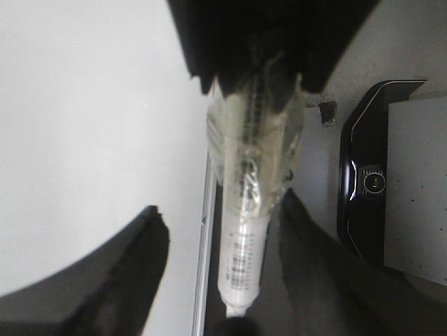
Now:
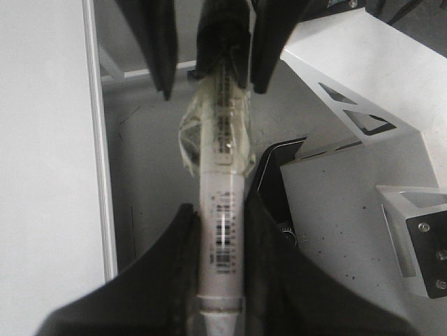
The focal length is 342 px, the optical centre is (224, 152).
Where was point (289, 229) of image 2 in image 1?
[380, 172]
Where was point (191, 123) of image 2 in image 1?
moved
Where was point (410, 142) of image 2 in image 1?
out of view
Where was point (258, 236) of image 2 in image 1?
on the gripper
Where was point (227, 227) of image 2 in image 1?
moved
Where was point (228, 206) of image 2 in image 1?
moved
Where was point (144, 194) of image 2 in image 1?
hidden
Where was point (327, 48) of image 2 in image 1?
out of view
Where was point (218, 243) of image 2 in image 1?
moved
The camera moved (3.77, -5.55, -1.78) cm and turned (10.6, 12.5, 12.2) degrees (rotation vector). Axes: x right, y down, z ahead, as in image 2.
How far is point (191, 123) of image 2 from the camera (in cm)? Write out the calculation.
Same point in image 1: it moved, so can't triangulate
Depth ≈ 12.9 cm
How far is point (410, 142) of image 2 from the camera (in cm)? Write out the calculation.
Same point in image 1: out of view, so can't triangulate
Depth ≈ 45.8 cm
